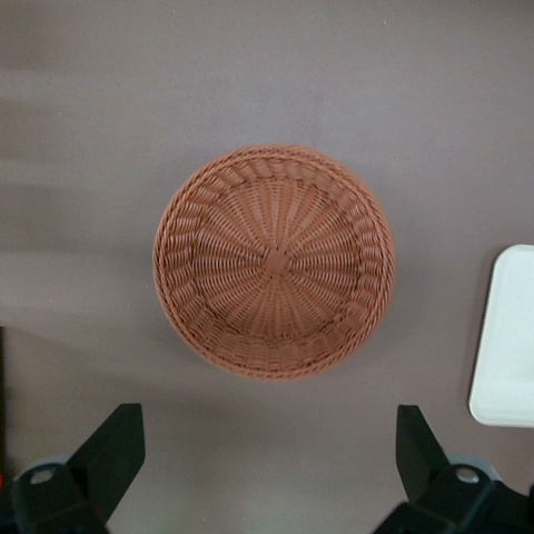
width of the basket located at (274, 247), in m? 0.290
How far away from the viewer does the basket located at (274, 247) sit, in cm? 56.3
